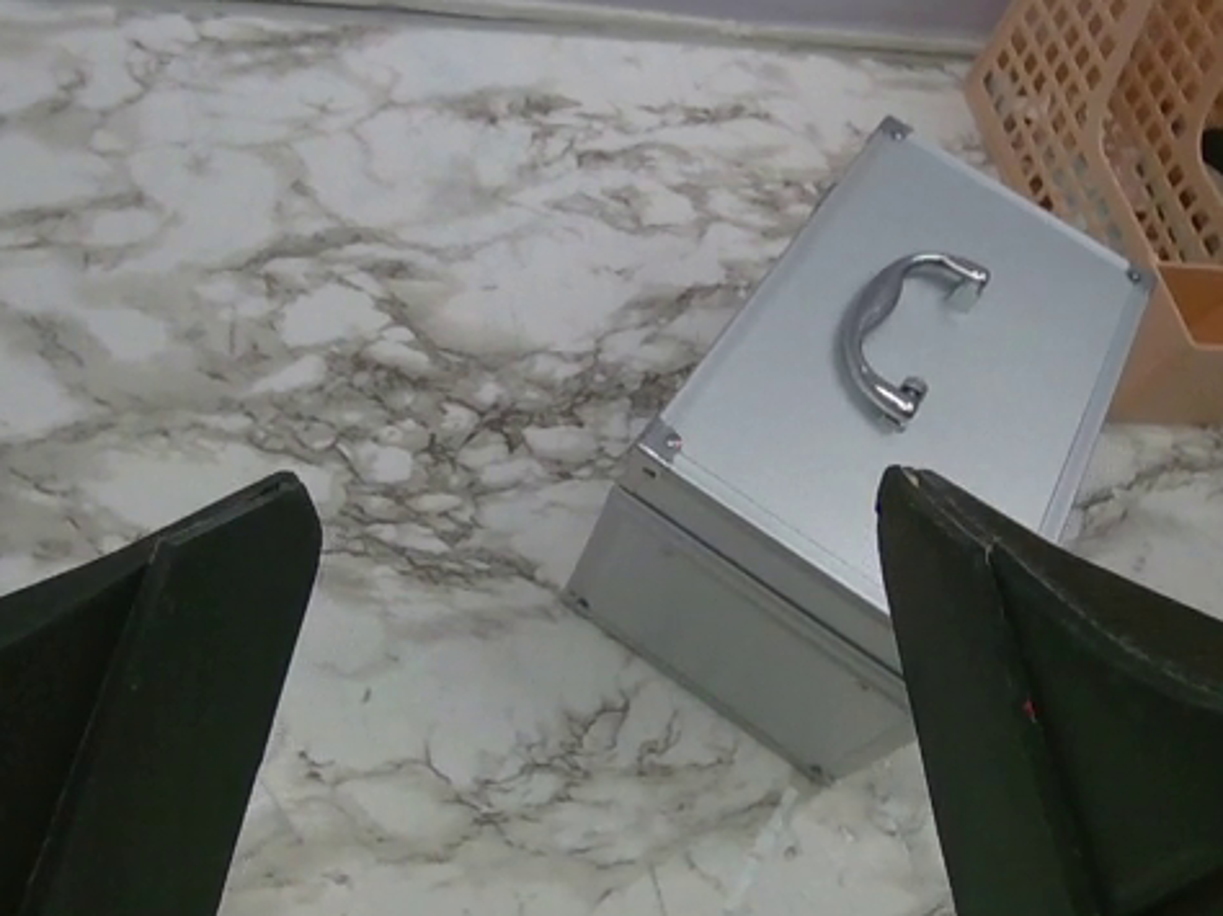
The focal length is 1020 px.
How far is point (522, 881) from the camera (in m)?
0.42
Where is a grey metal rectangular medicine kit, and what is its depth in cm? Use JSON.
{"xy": [935, 326], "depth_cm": 43.7}
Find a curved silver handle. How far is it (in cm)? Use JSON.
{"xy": [896, 401], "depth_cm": 40.0}
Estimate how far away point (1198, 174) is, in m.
0.69
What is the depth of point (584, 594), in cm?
47.9
